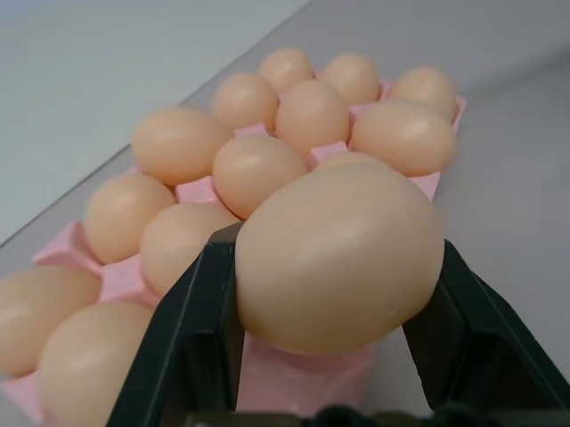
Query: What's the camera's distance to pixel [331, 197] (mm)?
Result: 69
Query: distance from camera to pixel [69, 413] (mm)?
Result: 96
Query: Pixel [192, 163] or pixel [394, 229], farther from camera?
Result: pixel [192, 163]
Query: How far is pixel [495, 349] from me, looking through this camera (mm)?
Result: 62
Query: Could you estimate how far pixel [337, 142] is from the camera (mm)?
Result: 172
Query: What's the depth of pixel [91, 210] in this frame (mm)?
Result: 138
